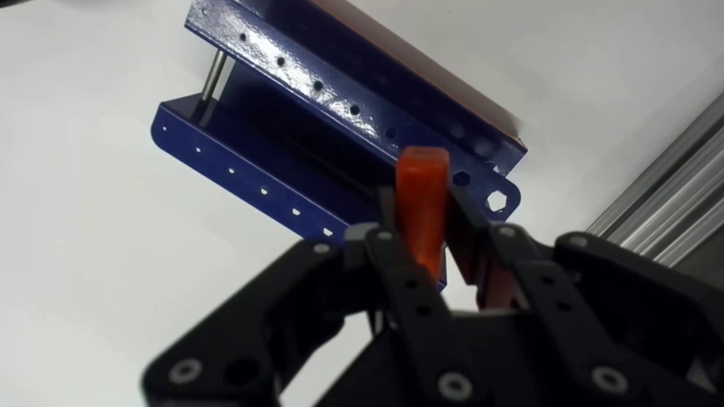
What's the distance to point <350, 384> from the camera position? Its depth is about 7.8 cm.
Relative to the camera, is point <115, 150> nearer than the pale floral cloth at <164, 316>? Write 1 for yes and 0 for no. This image doesn't seem to have a pale floral cloth in it.
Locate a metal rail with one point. <673, 186>
